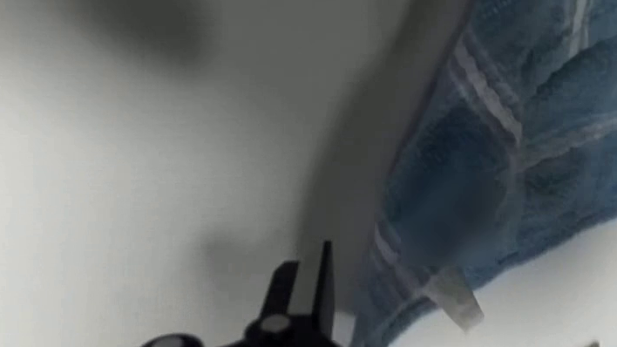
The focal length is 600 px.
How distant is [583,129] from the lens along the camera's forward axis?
0.777 feet

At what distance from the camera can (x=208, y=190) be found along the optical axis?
0.18 metres

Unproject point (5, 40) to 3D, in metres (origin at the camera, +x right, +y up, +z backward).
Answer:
(-0.065, 0.029, -0.138)

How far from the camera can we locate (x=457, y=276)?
0.649 feet

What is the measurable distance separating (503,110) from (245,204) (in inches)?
3.34

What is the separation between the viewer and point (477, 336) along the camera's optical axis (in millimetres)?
275

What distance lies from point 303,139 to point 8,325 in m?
0.09

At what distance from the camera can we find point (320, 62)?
6.91 inches

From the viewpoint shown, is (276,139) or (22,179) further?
(276,139)

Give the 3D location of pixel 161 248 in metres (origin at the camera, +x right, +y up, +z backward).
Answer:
(-0.042, -0.022, -0.177)

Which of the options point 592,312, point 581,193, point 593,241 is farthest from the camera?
point 592,312

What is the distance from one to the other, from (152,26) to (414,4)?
0.08 metres

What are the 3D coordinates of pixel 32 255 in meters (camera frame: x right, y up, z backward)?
(-0.070, -0.021, -0.160)

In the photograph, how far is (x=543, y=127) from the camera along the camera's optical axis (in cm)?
22.5

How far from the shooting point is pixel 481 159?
0.606ft

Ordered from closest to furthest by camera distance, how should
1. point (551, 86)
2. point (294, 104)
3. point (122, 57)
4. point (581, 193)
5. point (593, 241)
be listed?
1. point (122, 57)
2. point (294, 104)
3. point (551, 86)
4. point (581, 193)
5. point (593, 241)

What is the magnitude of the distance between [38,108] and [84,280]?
0.05 meters

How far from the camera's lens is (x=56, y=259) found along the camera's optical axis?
16.4cm

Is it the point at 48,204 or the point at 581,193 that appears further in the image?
the point at 581,193

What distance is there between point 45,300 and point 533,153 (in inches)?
6.94

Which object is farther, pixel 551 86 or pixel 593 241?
pixel 593 241

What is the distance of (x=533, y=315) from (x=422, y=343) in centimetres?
7.4

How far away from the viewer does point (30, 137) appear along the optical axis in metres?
0.15
